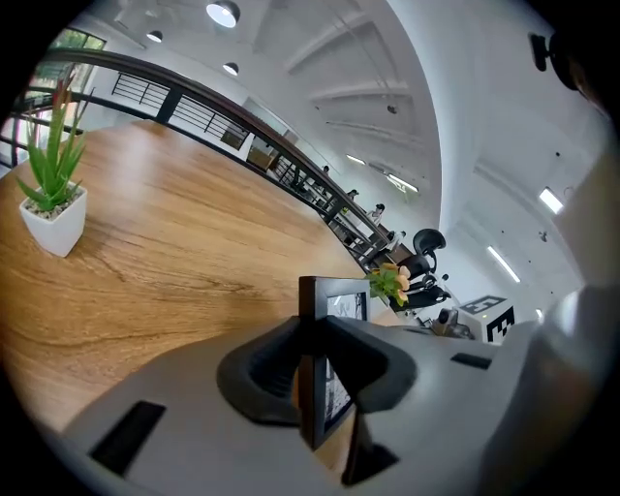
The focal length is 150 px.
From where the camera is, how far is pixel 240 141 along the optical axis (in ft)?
13.427

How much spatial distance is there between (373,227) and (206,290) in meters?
1.755

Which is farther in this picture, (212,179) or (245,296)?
(212,179)

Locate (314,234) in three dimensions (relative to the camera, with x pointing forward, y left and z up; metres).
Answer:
(0.530, -0.015, 0.042)

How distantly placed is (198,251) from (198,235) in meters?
0.029

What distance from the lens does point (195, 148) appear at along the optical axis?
368 millimetres

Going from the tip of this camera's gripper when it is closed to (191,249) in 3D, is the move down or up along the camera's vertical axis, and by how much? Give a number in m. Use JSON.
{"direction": "up", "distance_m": 0.050}

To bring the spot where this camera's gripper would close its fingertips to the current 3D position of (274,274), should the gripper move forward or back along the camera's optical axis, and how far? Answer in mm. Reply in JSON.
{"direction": "forward", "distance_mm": 118}

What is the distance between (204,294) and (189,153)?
45.2 cm

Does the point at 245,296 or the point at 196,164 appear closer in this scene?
the point at 245,296

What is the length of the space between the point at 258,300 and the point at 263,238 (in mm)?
142

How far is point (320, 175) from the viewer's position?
905 mm

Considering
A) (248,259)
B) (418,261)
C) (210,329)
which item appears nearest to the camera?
(210,329)

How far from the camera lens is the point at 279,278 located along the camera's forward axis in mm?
229

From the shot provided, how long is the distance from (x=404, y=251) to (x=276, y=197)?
5298 mm

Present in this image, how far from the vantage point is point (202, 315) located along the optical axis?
11.1cm

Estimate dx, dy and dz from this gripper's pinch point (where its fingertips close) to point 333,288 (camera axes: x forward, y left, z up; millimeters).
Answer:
(1, -10, 21)

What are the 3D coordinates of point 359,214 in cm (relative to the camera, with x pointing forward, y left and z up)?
(137.6, -48.8, 31.4)

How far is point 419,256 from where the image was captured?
1.895 feet

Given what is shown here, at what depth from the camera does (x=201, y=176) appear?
282mm

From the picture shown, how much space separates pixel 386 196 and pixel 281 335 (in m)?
5.843

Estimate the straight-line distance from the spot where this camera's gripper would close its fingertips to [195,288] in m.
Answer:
0.126

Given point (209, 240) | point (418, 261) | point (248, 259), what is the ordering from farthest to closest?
point (418, 261)
point (248, 259)
point (209, 240)

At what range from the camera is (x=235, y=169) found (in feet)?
1.607

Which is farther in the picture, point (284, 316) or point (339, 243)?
point (339, 243)

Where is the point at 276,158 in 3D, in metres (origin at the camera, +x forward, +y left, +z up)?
(4.974, 1.267, 3.339)

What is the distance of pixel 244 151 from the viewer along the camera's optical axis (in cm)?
378.2
